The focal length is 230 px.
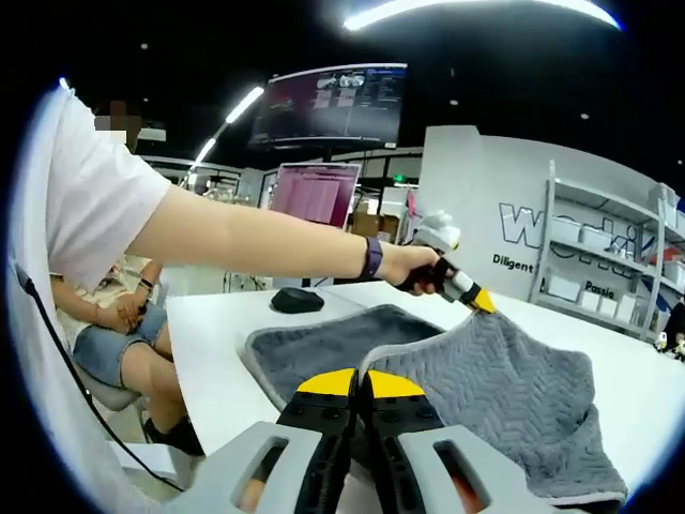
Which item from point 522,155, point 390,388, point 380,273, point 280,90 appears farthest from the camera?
point 522,155

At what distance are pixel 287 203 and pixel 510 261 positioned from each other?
237.5 cm

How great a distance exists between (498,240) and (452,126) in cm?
157.8

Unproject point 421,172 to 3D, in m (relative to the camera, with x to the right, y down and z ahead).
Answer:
(0.810, -1.188, 2.615)

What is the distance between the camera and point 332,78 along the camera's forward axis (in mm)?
588

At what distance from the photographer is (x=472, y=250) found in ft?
7.79

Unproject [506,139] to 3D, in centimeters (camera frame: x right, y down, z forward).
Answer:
(186.0, -158.2, 203.3)

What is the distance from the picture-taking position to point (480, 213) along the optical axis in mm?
2313

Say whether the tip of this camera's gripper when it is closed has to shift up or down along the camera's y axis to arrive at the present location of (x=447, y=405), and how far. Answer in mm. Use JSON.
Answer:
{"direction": "down", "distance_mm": 56}

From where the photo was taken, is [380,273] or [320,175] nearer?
[380,273]

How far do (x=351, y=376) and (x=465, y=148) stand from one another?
9.939 ft

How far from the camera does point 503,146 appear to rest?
2.07 m

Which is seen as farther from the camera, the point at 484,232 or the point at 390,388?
the point at 484,232

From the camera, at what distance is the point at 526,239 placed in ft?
6.45

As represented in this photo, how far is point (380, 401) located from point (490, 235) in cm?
267.7

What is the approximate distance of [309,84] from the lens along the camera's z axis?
611 millimetres

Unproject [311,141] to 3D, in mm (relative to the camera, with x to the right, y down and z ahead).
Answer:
(-146, -407, 649)

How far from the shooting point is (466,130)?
7.513 ft

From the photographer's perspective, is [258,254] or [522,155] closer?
[258,254]

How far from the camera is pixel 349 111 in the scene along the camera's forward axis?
0.59 meters

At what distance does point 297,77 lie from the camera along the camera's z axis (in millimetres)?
618

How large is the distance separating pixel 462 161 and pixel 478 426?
115.15 inches

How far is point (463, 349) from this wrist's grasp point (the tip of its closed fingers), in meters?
0.15

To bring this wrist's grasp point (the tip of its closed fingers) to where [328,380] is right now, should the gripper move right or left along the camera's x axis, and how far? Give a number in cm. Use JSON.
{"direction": "left", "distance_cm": 2.5}

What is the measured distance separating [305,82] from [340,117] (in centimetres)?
24.6

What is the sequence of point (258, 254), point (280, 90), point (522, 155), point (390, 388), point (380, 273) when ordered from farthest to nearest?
point (522, 155) > point (280, 90) > point (380, 273) > point (258, 254) > point (390, 388)

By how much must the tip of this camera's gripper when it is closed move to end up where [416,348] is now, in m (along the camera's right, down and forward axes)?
(0.048, 0.025, 0.080)
